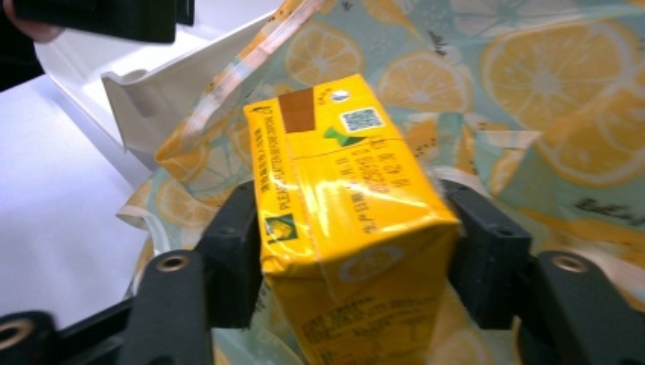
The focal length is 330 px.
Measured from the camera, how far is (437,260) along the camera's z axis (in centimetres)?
7.3

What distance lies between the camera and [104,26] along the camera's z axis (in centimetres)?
9.2

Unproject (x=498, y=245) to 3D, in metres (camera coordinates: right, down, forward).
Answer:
(0.038, 0.014, 0.070)

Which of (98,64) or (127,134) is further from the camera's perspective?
(98,64)

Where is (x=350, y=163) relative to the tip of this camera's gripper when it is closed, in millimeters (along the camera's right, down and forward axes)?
(-2, -11, -35)

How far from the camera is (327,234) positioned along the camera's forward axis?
0.067 meters

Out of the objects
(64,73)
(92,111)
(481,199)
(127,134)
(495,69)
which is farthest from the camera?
(64,73)

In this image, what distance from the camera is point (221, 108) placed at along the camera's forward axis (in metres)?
0.154

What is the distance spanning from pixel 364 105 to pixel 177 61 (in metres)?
0.165

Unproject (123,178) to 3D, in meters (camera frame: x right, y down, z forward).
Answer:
(-0.158, -0.003, 0.262)

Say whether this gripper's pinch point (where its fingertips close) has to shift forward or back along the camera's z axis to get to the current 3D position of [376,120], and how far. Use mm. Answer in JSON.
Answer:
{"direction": "back", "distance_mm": 27}

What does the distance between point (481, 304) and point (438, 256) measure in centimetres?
1.7

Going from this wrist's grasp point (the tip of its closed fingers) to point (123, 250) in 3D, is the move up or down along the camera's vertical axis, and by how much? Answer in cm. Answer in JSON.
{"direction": "down", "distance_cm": 3.8}

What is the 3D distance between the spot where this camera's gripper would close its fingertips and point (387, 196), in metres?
0.042

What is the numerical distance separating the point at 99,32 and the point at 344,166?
80 millimetres

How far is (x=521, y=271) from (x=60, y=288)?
245 mm

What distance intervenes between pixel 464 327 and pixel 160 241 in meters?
0.132

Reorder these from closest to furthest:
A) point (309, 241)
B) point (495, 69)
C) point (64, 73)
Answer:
point (309, 241), point (495, 69), point (64, 73)

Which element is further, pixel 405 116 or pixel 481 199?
pixel 405 116

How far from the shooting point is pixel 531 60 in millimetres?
125

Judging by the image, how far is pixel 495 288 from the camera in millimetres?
74

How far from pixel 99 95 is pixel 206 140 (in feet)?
0.972

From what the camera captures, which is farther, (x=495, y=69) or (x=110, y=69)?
(x=110, y=69)

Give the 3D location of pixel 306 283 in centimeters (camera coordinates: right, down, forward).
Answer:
(-0.3, 2.1, 6.7)

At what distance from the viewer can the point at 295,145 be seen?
8.4cm

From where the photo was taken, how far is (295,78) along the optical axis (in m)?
0.188

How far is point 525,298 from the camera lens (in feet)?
0.232
